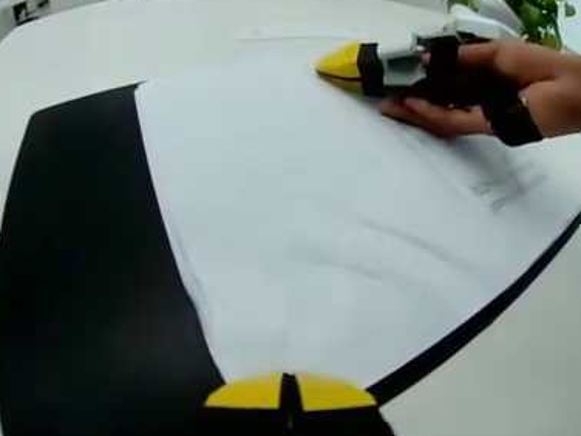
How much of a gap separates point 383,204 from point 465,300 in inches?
2.97

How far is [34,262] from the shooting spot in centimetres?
13.7

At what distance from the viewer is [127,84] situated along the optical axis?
0.915 ft

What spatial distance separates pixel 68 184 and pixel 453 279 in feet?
0.791

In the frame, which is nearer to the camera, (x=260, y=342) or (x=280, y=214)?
(x=260, y=342)

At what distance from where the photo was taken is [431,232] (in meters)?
0.181

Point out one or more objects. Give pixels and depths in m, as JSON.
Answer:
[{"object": "blank page", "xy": [314, 207], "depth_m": 0.185}]

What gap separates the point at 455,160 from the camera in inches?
9.40

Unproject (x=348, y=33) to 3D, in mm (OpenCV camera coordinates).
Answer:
(102, -323, 499)

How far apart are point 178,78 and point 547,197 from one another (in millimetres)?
371

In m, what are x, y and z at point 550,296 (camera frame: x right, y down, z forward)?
(0.182, 0.053, 0.169)

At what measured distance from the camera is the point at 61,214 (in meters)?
0.161

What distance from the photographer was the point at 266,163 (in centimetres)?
20.8

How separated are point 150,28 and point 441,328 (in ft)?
1.787

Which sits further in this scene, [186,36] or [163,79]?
[186,36]

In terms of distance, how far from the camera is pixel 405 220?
0.607 ft

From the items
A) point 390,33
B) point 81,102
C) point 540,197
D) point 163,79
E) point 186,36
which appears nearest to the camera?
point 540,197

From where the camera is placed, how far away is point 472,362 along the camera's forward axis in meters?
0.135
